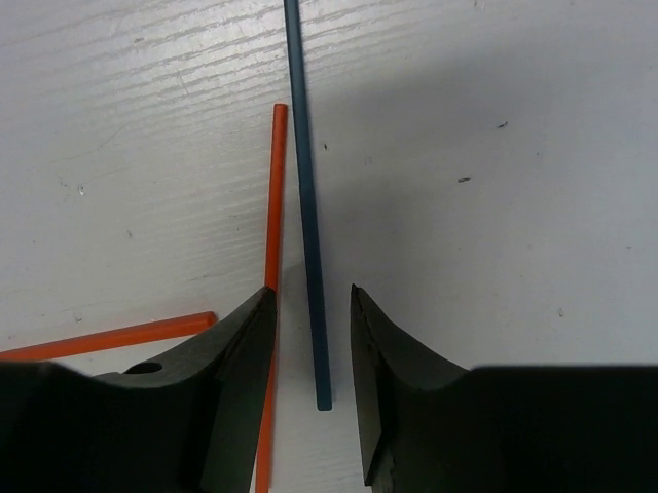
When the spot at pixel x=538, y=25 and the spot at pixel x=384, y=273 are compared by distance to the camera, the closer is the spot at pixel x=538, y=25.
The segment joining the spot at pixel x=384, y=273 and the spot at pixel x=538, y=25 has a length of 99 mm.
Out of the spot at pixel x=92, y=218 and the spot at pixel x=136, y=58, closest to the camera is the spot at pixel x=136, y=58.
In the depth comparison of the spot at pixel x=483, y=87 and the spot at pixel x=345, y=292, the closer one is the spot at pixel x=483, y=87.
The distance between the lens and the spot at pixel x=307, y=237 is 155 mm.
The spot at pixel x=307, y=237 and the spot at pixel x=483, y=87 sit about 81 mm from each other.
